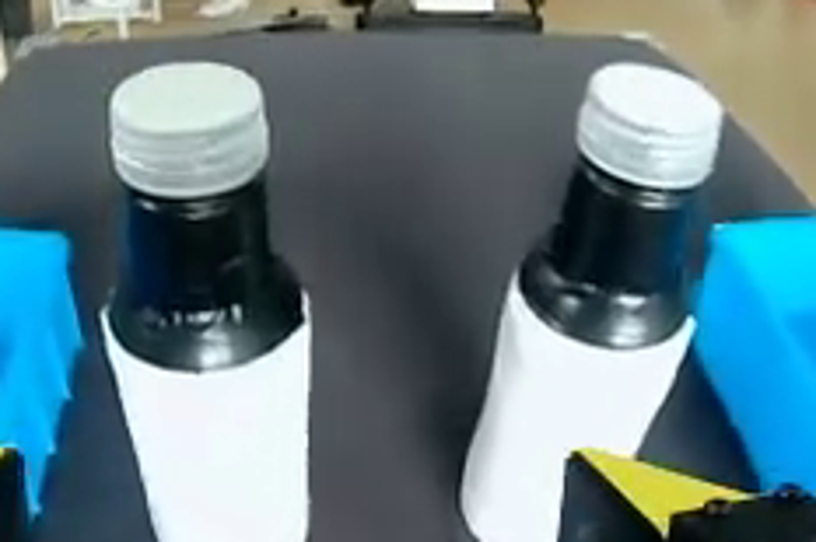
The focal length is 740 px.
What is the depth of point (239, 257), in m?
0.192
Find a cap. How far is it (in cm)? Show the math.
Location: (194, 117)
Edge pixels: (110, 131), (267, 131)
Apparent size = 267 − 110 = 157 px
Physical size ≈ 3.9 cm
Depth = focal length × physical size / apparent size = 740 × 3.9 / 157 = 18.4 cm
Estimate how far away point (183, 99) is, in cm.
18.1
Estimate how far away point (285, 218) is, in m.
0.481
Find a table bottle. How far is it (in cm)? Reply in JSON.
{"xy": [597, 326], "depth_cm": 20.6}
